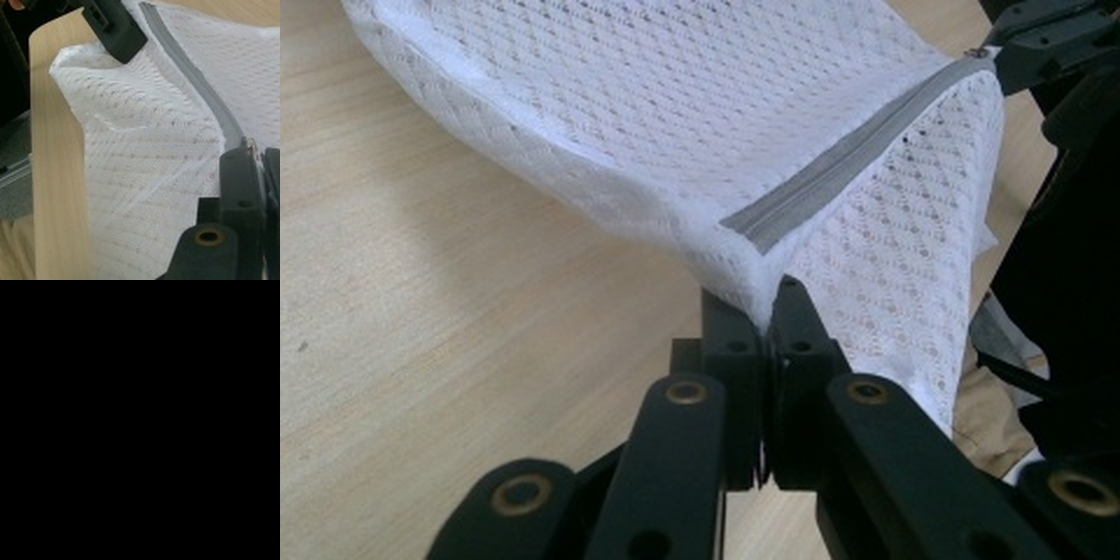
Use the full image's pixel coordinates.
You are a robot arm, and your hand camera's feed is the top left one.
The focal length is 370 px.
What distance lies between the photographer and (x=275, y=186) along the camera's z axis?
0.080 meters

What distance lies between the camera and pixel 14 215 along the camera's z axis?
1.312 m

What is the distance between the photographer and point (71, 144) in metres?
0.303

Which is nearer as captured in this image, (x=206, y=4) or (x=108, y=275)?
(x=108, y=275)

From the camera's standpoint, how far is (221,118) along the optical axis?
13.3cm

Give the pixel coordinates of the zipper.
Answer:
(194, 81)

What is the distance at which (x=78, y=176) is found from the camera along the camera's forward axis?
10.76 inches

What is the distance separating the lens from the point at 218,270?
0.191 ft

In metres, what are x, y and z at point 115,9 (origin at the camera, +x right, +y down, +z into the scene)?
(-0.013, -0.077, 0.229)

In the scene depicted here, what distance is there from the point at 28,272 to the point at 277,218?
0.276 meters

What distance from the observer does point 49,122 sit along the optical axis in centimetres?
33.8

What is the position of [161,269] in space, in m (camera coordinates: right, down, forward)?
(0.010, 0.058, 0.165)

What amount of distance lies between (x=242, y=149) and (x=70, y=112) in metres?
0.251

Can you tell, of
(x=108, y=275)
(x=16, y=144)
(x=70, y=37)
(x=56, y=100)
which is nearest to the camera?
(x=108, y=275)

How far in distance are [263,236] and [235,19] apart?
0.972 feet

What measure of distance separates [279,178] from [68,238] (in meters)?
0.181

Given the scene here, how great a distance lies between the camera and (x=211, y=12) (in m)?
0.362

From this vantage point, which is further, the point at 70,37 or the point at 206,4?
the point at 70,37
